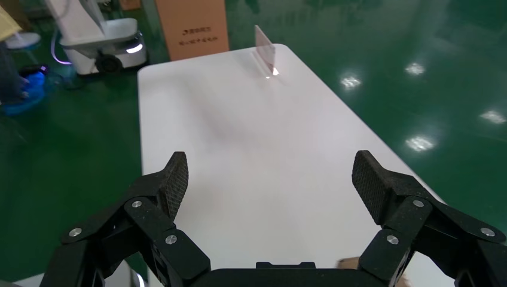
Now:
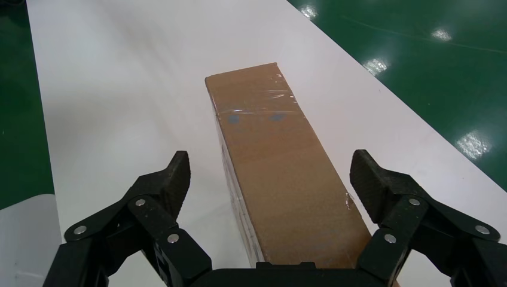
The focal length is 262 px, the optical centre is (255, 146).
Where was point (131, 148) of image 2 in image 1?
[208, 238]
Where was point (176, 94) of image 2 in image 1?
[249, 190]
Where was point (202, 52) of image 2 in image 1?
[274, 151]
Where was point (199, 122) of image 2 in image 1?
[269, 221]
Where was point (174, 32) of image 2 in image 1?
[249, 129]
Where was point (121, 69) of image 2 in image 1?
[203, 159]
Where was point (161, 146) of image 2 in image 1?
[234, 240]
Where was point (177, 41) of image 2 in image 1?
[252, 138]
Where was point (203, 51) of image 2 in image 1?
[275, 151]
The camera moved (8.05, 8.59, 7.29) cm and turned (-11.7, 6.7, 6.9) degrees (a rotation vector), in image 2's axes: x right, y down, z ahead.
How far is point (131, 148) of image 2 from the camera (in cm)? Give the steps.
Same point in image 1: (208, 238)
Lens distortion: small
With the camera's turn undone = (208, 238) rotated by (11.7, -6.7, -6.9) degrees = (187, 189)
Disparity in x = 187 − 131 = 56 px
Pixels from centre = 187 − 255 = -68 px
Depth = (focal length × move right − pixels from centre × move ahead) / disparity = (262 × 8.05 − (-68) × 7.29) / 56 = (2109.1 − (-495.72)) / 56 = 2604.82 / 56 = 46.5 cm
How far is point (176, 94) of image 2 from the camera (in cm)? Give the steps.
Same point in image 1: (249, 190)
Lens distortion: small
With the camera's turn undone = (249, 190) rotated by (11.7, -6.7, -6.9) degrees = (220, 139)
Disparity in y = 139 − 94 = 45 px
Pixels from centre = 139 − 146 = -7 px
Depth = (focal length × move down − pixels from centre × move ahead) / disparity = (262 × 8.59 − (-7) × 7.29) / 45 = (2250.58 − (-51.03)) / 45 = 2301.61 / 45 = 51.1 cm
